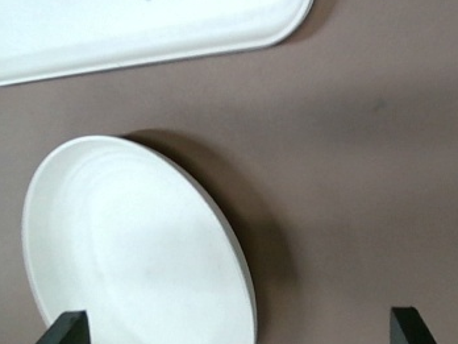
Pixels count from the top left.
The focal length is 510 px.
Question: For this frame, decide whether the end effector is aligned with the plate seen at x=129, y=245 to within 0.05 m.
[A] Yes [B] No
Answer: B

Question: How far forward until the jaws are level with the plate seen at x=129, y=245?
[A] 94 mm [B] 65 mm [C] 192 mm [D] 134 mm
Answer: C

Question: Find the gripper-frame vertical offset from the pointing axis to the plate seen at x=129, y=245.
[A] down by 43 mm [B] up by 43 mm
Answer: A

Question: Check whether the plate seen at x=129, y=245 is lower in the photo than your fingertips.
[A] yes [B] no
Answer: B

